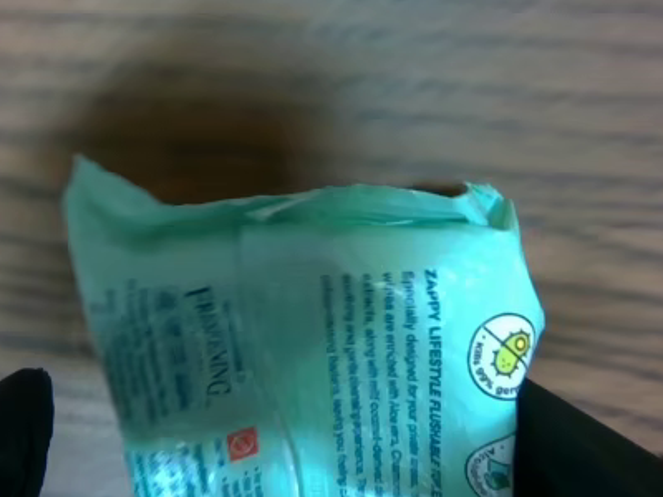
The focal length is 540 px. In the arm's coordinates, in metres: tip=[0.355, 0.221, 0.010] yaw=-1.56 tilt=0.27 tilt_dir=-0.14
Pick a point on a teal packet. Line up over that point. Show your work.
Teal packet: at (319, 322)
Where the gripper would land: (274, 400)
Error right in the picture ≈ 0.006 m
Error up in the picture ≈ 0.020 m
Picture right, in the arm's axes = (cos(yaw), sin(yaw)) = (cos(-1.56), sin(-1.56)) = (0.011, -1.000)
Picture up, in the arm's axes = (-sin(yaw), cos(yaw)) = (1.000, 0.011)
Move = error right · picture right + error up · picture up = 0.006 · (0.011, -1.000) + 0.020 · (1.000, 0.011) = (0.020, -0.006) m
New position = tip + move = (0.355, 0.221) + (0.020, -0.006) = (0.375, 0.215) m
Distance to move = √(0.020² + (-0.006)²) = 0.021 m
Lined up to begin with (within 0.02 m)? 0.021 ≥ 0.02, so no
